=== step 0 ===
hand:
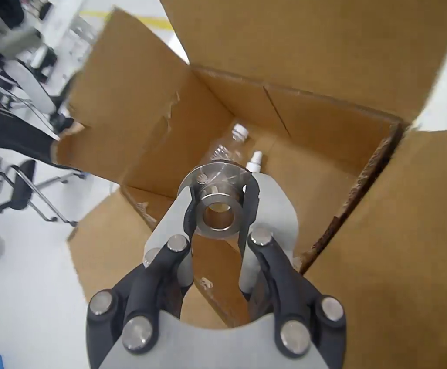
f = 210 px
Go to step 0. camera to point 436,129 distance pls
Approximately 27.1 cm
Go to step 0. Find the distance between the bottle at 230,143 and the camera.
Approximately 41.7 cm
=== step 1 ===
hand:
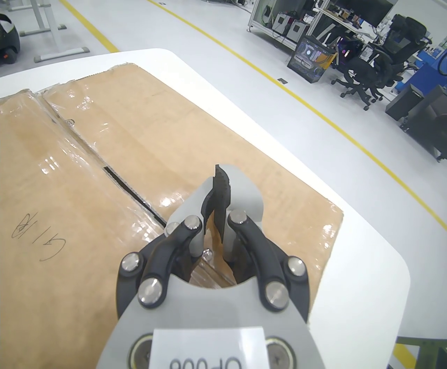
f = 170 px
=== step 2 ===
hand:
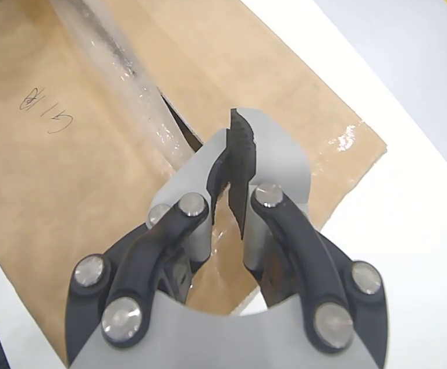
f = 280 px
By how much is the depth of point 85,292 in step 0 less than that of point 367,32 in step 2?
104.0 cm
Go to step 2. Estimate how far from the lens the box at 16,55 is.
Approximately 17.8 cm
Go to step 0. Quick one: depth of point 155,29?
Approximately 200.0 cm
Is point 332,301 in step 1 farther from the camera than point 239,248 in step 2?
Yes
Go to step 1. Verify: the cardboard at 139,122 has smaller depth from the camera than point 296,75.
Yes
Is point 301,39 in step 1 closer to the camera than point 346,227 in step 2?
No
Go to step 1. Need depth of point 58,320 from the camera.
Approximately 8.2 cm
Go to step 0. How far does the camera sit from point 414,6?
Approximately 10.8 cm
